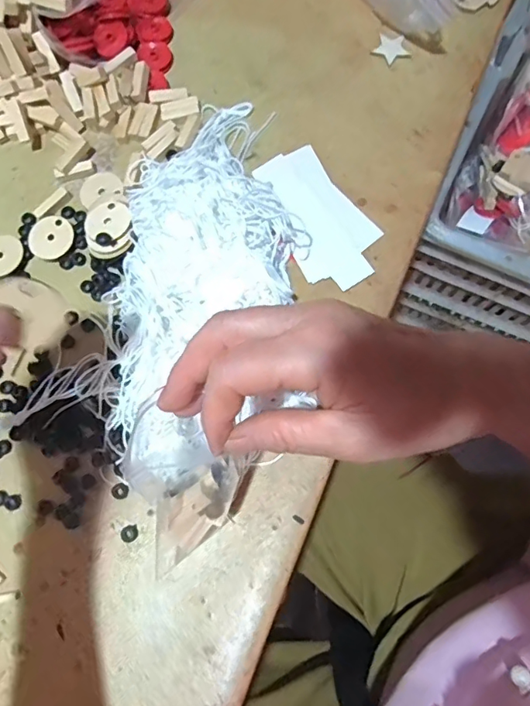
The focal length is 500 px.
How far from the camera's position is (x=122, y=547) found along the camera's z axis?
0.321 meters

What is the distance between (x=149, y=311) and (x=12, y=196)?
175 mm

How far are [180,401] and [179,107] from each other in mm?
269

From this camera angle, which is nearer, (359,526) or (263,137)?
(263,137)

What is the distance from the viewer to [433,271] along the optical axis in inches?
20.73

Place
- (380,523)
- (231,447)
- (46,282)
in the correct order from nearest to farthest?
1. (231,447)
2. (46,282)
3. (380,523)

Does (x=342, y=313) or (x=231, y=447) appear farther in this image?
(x=231, y=447)

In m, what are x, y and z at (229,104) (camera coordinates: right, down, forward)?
(-0.028, -0.200, 0.402)

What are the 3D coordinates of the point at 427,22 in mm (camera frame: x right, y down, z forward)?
(128, -261, 395)

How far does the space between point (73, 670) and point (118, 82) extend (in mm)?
416

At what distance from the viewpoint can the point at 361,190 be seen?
36.9 cm

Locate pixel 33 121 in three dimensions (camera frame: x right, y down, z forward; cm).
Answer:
(-18.4, -18.4, 39.8)

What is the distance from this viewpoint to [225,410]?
21.3cm

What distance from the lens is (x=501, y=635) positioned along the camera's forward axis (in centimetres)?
30.3

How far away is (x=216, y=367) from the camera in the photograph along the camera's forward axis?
206 mm

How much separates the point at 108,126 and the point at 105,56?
0.200 ft

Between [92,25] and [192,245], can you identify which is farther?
[92,25]

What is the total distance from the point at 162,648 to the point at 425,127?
40.1cm

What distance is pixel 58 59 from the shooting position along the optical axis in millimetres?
397

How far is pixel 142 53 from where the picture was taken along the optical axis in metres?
0.406

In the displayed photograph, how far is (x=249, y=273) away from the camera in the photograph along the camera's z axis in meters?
0.329

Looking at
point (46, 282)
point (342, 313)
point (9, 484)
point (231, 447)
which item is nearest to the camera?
point (342, 313)

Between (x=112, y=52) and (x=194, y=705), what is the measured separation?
0.470 metres
